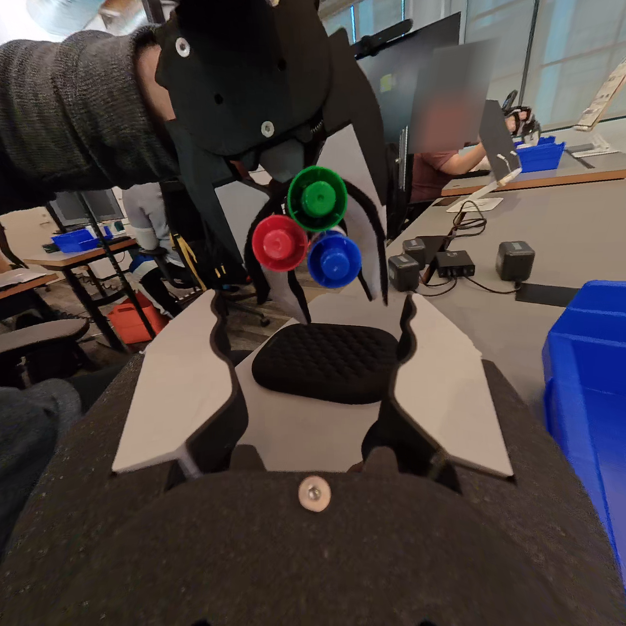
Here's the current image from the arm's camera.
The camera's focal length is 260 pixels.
From where the picture was taken, the point at 559,90 is about 3193 millimeters away.
From the look of it, the point at 519,54 is 3210 millimeters from the camera.
Between the point at 104,305 and the point at 152,577, the object deeper in the scene is the point at 104,305.
The point at 127,42 has a depth from the camera of 164 millimeters.
The camera depth at the point at 467,353 is 87 millimeters.
Along the camera's viewing axis, the point at 211,138 is 120 millimeters out.
